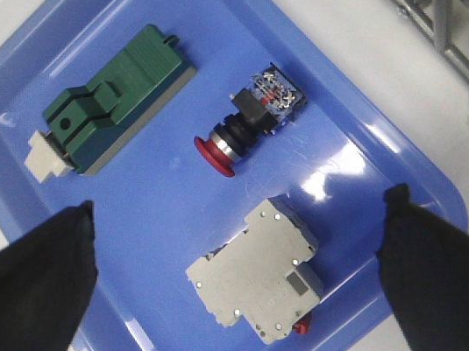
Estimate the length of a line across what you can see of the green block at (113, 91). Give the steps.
True span ≈ 4.9 cm
Edge pixels: (96, 74), (144, 122)
Apparent span = √((144 - 96)² + (122 - 74)²) = 68 px
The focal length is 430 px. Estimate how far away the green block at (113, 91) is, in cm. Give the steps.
Distance from the camera = focal length × true span / apparent span = 430 × 4.9 / 68 = 31.0 cm
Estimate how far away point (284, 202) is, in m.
0.296
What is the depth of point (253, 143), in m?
0.285
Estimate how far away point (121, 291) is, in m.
0.325
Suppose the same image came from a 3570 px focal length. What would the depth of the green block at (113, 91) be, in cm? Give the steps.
Distance from the camera = focal length × true span / apparent span = 3570 × 4.9 / 68 = 257.2 cm
